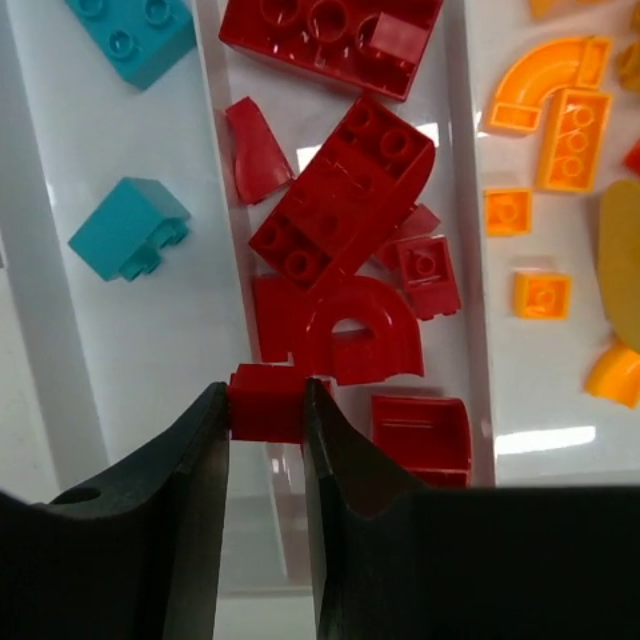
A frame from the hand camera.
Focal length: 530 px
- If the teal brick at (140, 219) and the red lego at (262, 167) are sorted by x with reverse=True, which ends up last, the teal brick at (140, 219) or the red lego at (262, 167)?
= the teal brick
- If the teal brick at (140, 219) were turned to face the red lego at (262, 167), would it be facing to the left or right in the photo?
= right
